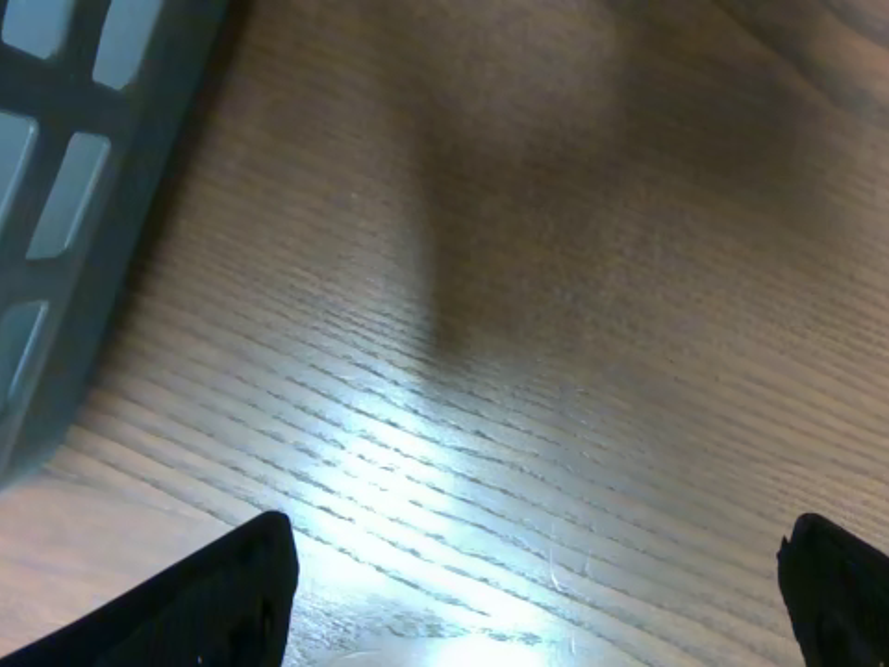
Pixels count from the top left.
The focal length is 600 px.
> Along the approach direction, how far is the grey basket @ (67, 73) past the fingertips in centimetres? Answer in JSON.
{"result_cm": 5.2}
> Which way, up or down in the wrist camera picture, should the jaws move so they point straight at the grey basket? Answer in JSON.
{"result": "up"}
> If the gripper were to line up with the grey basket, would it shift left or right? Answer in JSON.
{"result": "left"}
